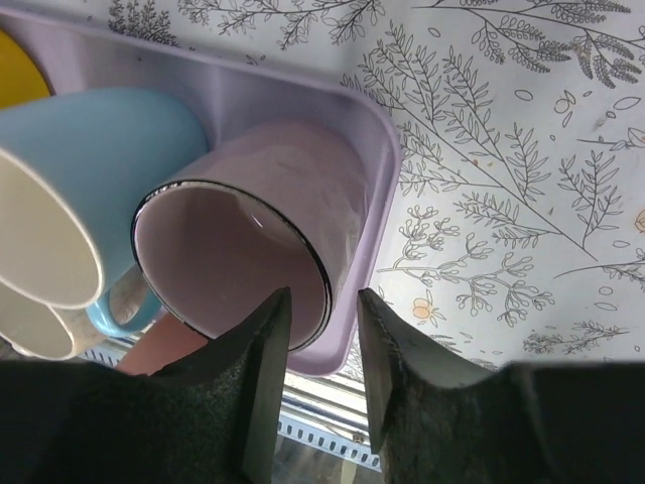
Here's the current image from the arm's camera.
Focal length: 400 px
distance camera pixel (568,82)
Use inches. 6 in
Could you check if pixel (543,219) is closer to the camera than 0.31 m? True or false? true
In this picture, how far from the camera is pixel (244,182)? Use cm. 14 cm
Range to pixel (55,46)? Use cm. 22 cm
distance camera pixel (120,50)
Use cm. 21 cm
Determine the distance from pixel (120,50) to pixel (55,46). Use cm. 4 cm
